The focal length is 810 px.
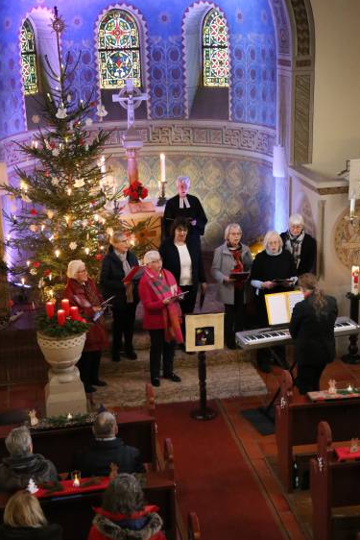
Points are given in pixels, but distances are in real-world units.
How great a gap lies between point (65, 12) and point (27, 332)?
570 centimetres

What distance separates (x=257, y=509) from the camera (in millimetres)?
6971

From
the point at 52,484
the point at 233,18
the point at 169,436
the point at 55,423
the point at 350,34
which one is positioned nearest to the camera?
the point at 52,484

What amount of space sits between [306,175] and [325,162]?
641 millimetres

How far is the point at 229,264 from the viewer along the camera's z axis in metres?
9.34

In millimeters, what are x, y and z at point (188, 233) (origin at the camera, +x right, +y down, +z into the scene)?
(100, -416, 9423)

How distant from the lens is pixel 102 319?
28.9 ft

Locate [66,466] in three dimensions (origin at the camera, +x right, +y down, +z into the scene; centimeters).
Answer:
(-93, 162, 671)

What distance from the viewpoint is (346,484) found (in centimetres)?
611

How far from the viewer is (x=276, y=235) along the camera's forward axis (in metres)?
9.14

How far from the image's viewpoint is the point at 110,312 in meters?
10.5

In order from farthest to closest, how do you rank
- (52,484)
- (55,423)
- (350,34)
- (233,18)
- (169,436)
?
(233,18) > (350,34) > (169,436) > (55,423) > (52,484)

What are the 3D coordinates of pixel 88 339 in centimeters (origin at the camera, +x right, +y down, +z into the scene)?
(-96, 74, 861)

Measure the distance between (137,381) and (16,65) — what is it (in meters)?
5.92

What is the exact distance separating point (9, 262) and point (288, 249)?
13.5ft

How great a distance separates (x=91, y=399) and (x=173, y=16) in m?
7.06

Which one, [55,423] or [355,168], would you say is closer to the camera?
[55,423]

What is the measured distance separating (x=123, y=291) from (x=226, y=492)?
265cm

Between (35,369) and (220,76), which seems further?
(220,76)

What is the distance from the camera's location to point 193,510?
6969mm

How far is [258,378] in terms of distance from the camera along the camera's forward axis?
940cm

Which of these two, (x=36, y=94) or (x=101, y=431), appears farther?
(x=36, y=94)

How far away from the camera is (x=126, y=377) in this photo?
9.46 metres
